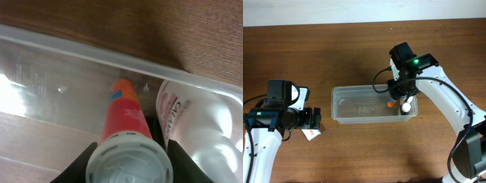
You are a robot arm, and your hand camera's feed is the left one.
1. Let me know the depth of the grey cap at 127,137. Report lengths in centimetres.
About 7.1 centimetres.
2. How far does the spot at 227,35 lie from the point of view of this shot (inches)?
About 6.7 inches.
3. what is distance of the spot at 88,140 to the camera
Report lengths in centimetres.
About 23.2 centimetres.
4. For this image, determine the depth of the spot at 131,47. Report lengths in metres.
About 0.186 metres.
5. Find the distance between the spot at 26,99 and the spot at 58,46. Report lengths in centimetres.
About 8.7 centimetres.
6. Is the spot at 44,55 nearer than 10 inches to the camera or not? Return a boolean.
True
